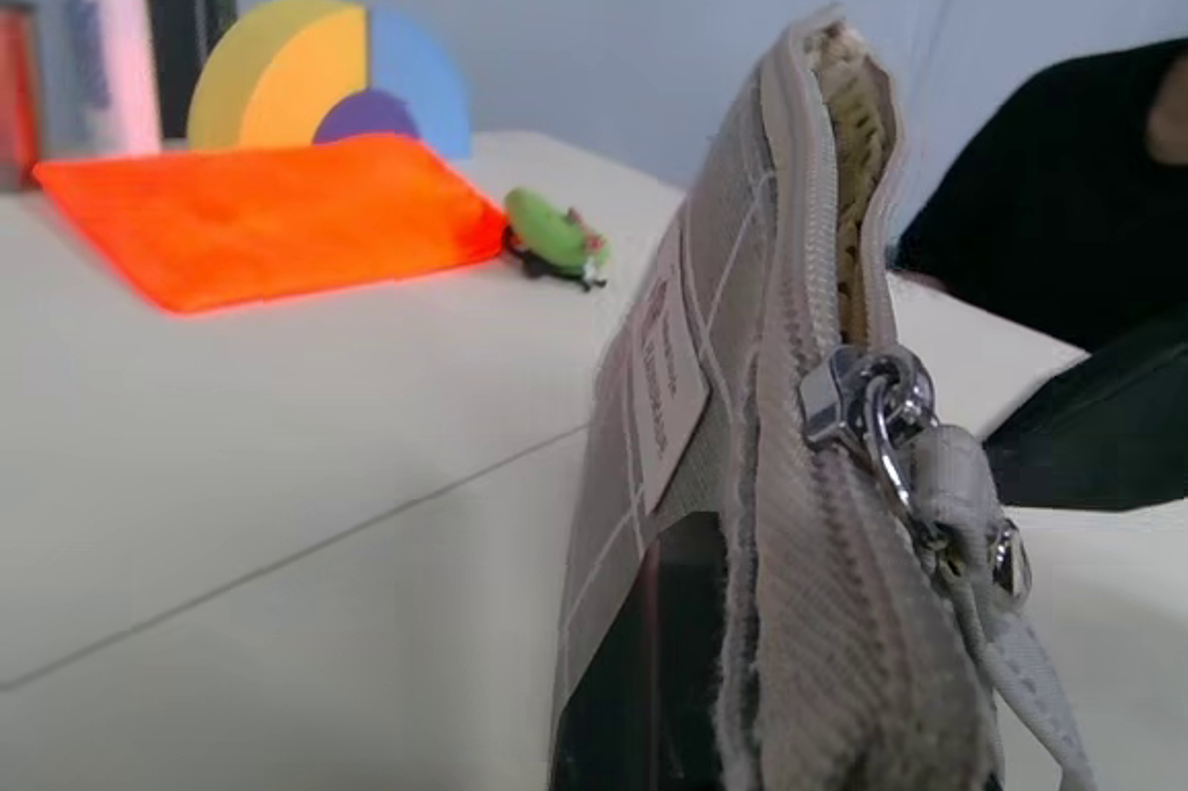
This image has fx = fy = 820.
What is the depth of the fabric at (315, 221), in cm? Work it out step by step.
Physical size ≈ 20.0 cm
Edges: (88, 240), (494, 207)
Size in pixels = sqrt((494 - 88)^2 + (240 - 207)^2) = 407 px
Depth = focal length * physical size / size in pixels = 820 * 20.0 / 407 = 40.3 cm
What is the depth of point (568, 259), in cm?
44.8
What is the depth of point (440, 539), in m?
0.248
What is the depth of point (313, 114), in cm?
49.7
